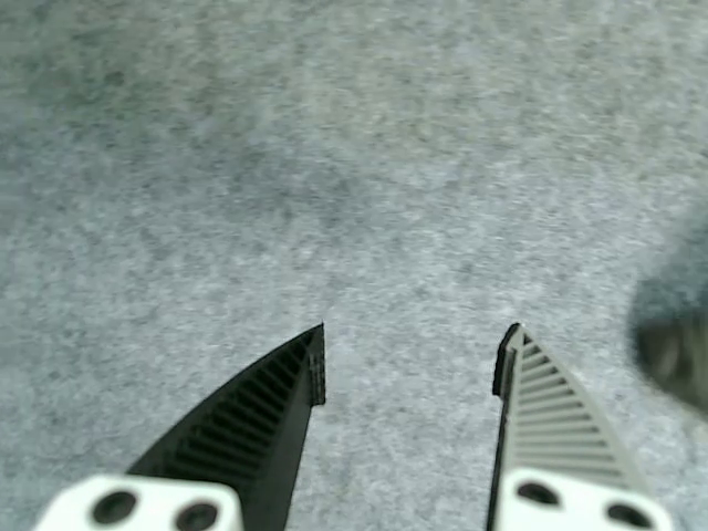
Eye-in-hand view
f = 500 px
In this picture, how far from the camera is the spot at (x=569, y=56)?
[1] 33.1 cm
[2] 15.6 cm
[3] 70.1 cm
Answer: [2]
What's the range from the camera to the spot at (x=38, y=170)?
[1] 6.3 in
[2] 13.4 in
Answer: [1]
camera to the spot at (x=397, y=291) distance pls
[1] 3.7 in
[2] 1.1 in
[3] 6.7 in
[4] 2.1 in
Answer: [3]
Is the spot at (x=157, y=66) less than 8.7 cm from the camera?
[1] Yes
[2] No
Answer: [2]
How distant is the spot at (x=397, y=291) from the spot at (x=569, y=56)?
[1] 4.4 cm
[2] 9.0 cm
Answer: [2]
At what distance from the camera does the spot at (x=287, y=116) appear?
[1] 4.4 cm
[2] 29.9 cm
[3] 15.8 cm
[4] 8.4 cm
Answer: [3]
